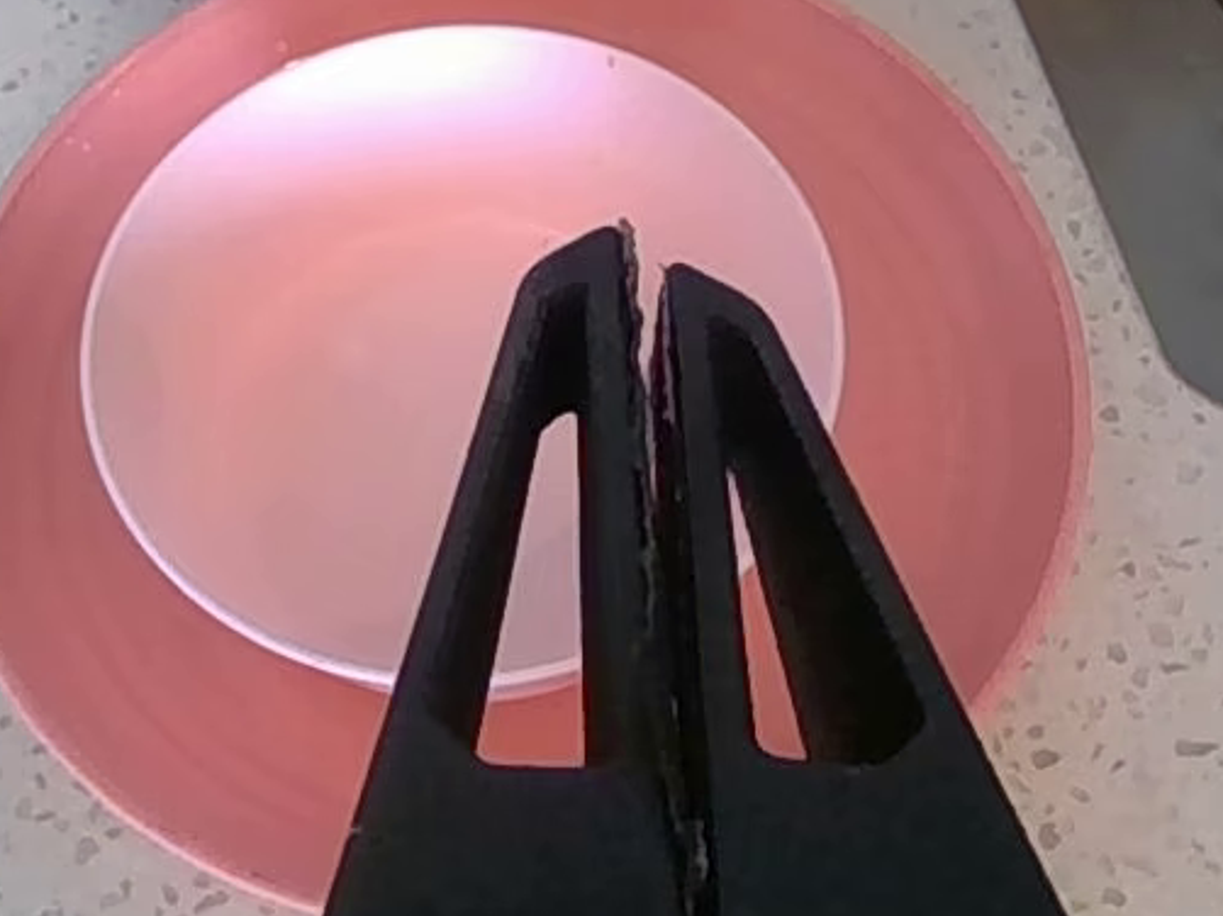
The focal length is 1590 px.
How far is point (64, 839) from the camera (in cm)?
25.8
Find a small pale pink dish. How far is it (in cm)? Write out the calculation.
Position in the image: (344, 215)
Endpoints: (118, 509), (741, 126)
Size in the image = √((741 - 118)² + (509 - 126)²) = 731 px
Physical size ≈ 10.9 cm
Depth = focal length · physical size / size in the image = 1590 · 10.9 / 731 = 23.7 cm
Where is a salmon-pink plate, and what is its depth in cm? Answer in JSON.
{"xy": [215, 734], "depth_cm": 24.2}
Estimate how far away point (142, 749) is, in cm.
23.7
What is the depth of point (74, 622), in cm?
24.5
